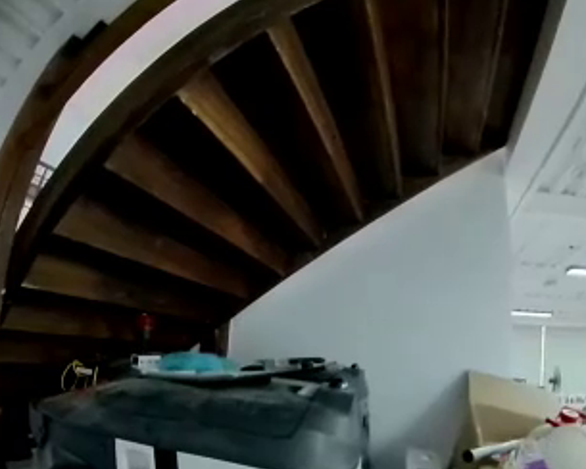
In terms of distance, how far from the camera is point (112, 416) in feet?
1.25

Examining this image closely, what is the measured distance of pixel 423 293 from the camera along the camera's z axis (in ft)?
4.88

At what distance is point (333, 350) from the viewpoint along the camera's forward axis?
1.56 m

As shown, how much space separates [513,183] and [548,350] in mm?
4545

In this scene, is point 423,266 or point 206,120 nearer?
point 206,120

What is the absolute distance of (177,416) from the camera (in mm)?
381

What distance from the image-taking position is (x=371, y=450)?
123.6 centimetres

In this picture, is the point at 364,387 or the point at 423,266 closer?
the point at 364,387

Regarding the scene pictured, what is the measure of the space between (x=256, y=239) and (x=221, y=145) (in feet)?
2.01

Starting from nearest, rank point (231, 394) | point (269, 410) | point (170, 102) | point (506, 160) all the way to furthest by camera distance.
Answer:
point (269, 410), point (231, 394), point (170, 102), point (506, 160)

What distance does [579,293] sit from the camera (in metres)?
3.31

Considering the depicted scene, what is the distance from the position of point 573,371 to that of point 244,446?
640.0 centimetres

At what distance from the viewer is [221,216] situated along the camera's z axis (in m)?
1.28

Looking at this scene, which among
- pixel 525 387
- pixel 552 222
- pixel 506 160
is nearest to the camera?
pixel 525 387

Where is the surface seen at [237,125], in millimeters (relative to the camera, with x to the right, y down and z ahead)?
(-186, -360, 1014)

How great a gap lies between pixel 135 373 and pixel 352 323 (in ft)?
3.99

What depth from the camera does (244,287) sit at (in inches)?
69.34

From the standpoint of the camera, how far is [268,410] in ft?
1.30

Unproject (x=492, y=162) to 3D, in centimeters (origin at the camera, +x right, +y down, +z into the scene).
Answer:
(122.7, -54.7, 165.4)

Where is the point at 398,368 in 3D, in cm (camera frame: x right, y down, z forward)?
(56.5, 71.1, 138.3)

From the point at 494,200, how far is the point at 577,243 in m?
2.12

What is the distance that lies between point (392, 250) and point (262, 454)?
1.47 metres

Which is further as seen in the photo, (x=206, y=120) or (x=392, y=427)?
(x=392, y=427)
